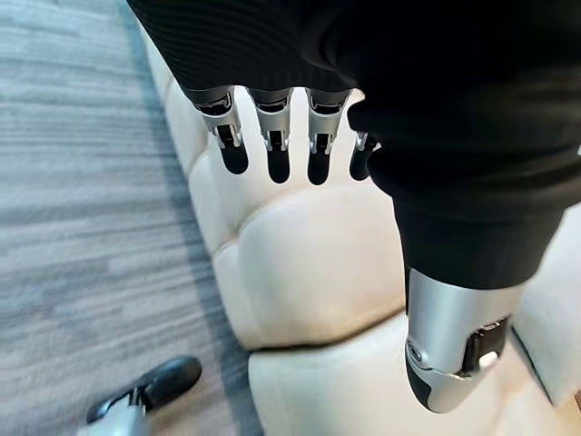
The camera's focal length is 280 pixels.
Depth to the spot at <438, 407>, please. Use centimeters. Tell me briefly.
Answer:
Estimated at 11.4 cm.
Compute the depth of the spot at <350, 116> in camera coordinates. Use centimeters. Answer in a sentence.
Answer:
The spot at <350, 116> sits about 6.5 cm away.
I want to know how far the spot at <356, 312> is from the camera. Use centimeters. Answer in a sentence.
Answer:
The depth is 38.8 cm.
